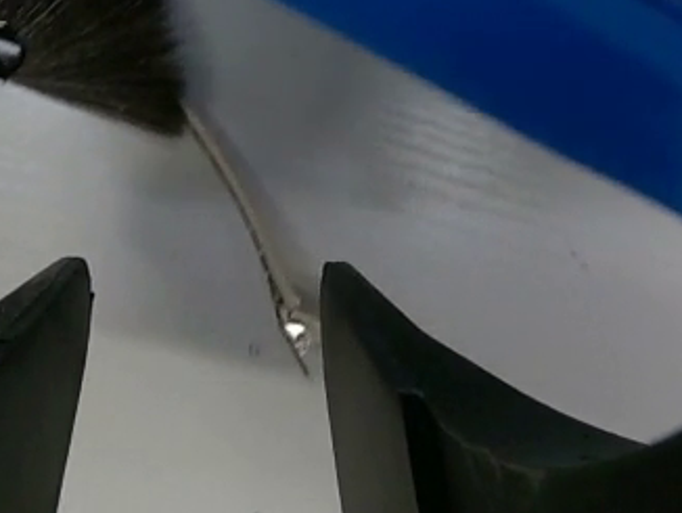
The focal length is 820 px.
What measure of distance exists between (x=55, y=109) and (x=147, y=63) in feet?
0.070

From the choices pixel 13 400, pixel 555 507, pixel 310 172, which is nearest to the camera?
pixel 555 507

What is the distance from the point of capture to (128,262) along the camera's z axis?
171 millimetres

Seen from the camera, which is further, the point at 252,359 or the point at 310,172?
the point at 252,359

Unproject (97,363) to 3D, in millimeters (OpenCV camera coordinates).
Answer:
(-57, 25, 189)

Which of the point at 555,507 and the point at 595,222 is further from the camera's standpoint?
the point at 595,222

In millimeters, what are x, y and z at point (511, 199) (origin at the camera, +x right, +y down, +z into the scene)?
(33, -11, 166)

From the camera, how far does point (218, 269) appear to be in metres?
0.173

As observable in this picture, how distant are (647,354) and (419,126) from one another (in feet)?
0.266

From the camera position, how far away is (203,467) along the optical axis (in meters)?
0.214

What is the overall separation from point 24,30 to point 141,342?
78 millimetres

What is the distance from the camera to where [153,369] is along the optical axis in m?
0.191

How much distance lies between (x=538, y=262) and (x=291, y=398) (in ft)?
0.215

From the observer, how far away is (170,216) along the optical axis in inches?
6.45

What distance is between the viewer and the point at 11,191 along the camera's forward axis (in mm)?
158

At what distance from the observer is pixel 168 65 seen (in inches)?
5.56

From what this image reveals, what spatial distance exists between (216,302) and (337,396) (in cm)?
6.0

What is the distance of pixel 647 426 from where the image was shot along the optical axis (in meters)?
0.211

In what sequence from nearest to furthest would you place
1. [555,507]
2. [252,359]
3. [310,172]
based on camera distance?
[555,507] → [310,172] → [252,359]

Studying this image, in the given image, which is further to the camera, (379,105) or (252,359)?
(252,359)

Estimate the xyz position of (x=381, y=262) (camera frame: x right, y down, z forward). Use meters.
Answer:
(0.008, 0.001, 0.174)

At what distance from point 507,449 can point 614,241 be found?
114 mm

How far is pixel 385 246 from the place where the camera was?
0.563 ft
